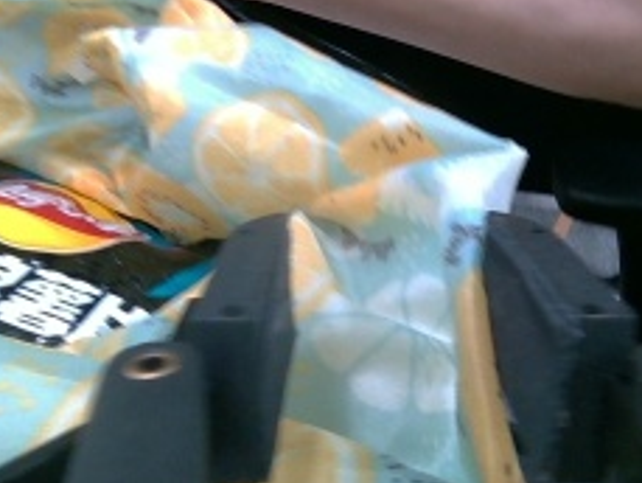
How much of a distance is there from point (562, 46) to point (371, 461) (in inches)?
8.57

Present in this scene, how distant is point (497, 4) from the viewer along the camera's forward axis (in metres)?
0.255

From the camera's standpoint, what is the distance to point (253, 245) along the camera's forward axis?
3.65 inches

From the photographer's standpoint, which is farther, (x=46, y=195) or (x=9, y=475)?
(x=46, y=195)

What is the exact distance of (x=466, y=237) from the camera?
0.101 meters

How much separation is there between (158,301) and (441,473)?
11.1cm

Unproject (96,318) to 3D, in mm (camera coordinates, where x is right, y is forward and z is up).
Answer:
(-66, 178, -22)

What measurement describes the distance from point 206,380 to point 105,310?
0.119 meters

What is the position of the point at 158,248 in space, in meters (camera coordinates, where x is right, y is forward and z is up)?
(-0.056, 0.208, -0.002)

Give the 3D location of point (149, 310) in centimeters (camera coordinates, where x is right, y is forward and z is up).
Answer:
(-5.2, 18.5, -2.1)

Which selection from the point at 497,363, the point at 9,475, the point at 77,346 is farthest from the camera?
the point at 77,346

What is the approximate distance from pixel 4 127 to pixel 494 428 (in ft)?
0.660

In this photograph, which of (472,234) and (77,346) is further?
(77,346)

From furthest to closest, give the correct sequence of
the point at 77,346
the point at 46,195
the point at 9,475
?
1. the point at 46,195
2. the point at 77,346
3. the point at 9,475

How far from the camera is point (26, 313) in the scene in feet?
0.575

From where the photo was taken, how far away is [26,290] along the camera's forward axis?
0.181 meters

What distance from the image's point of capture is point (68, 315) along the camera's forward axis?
0.580 ft

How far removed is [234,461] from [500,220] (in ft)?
0.182

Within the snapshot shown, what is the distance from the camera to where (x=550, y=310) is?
0.246 feet

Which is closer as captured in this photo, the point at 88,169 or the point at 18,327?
the point at 18,327

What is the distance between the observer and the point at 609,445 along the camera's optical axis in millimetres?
74

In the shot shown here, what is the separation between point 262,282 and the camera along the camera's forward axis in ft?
0.266
